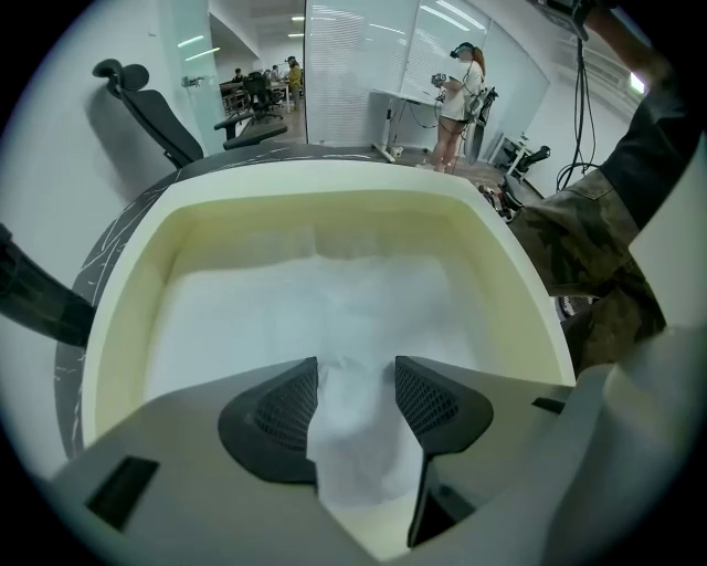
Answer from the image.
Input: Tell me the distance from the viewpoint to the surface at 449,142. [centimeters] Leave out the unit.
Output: 169.9
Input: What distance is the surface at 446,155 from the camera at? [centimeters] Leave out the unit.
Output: 192.3
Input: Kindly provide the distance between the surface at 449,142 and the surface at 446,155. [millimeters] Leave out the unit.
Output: 239
